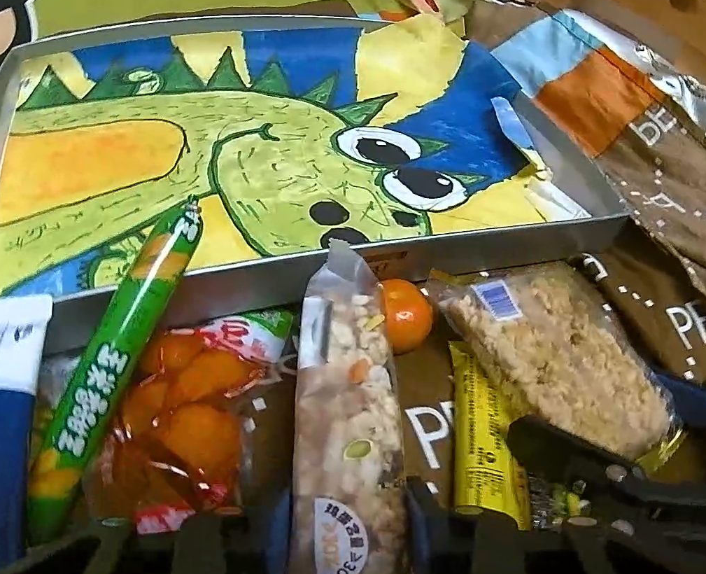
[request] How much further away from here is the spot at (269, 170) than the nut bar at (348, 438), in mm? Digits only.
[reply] 144
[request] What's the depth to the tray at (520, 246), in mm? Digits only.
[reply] 255
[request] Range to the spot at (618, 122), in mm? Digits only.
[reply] 331
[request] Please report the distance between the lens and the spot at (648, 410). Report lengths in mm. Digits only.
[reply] 182
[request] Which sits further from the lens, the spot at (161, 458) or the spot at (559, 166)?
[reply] spot at (559, 166)
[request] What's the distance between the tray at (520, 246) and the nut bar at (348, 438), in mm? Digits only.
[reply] 157
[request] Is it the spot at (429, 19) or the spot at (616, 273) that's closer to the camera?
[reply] spot at (616, 273)
